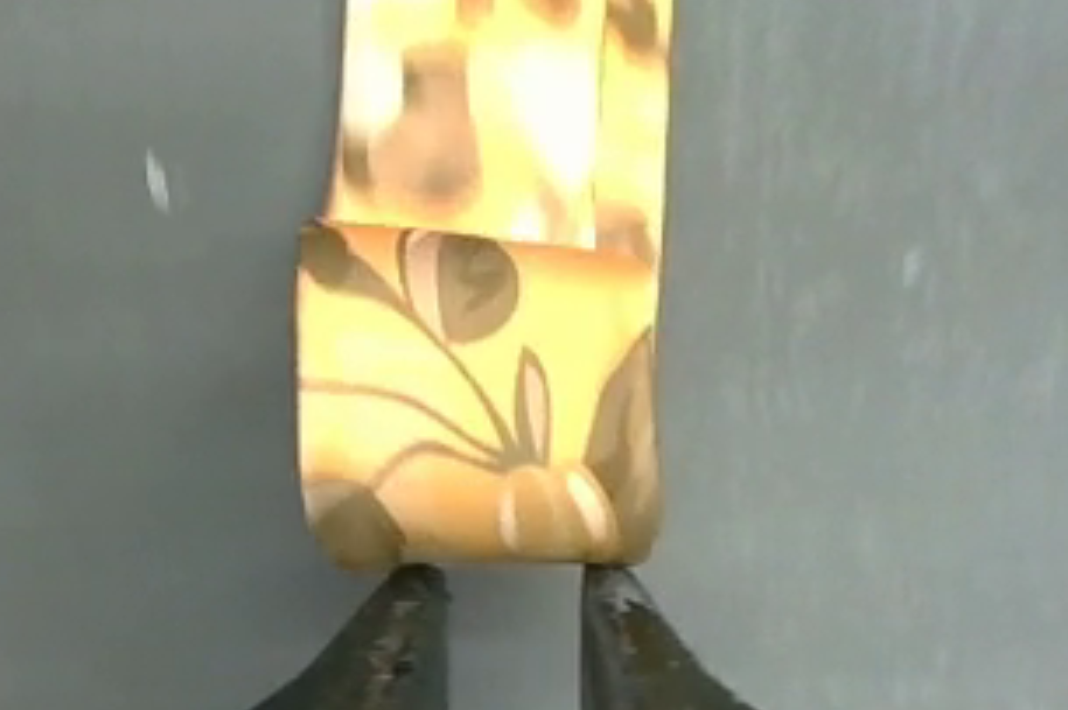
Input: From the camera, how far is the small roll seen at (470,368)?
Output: Roughly 12.7 cm from the viewpoint.
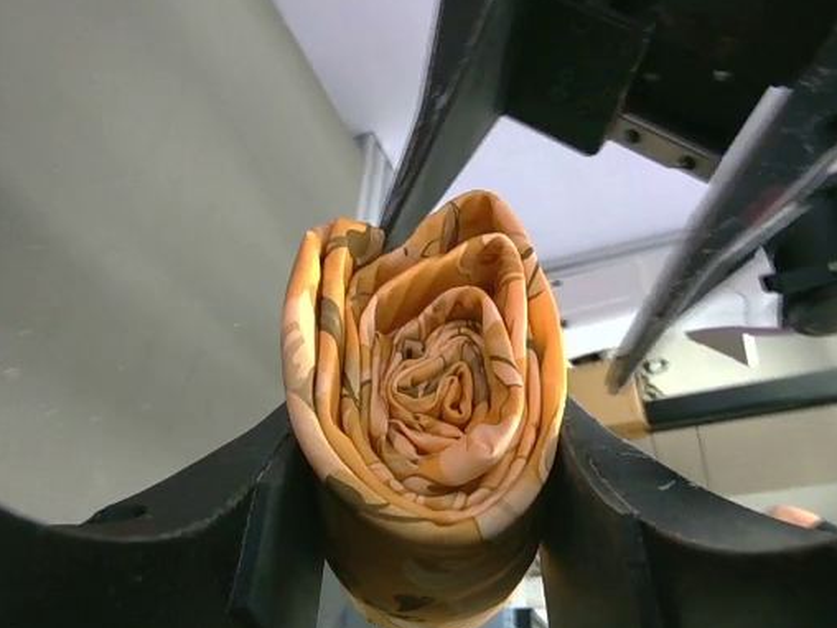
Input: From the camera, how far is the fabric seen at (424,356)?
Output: Roughly 11.6 cm from the viewpoint.
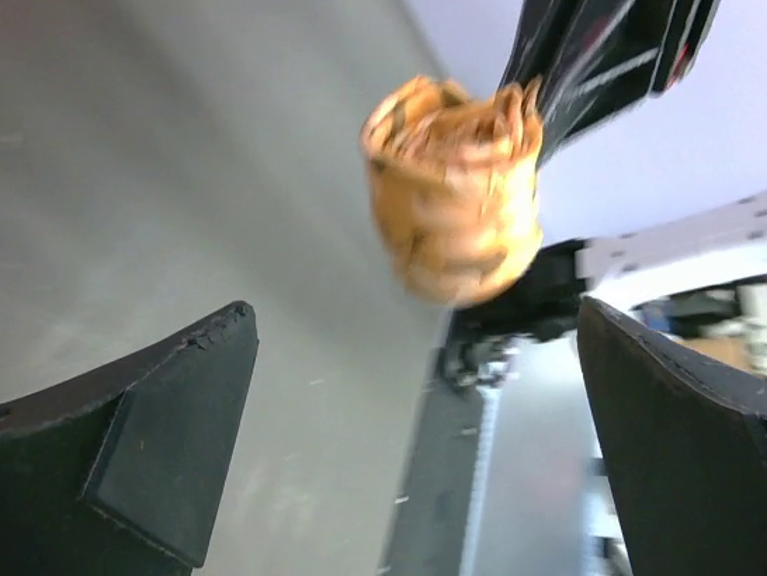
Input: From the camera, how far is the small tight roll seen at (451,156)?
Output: Roughly 16.9 cm from the viewpoint.
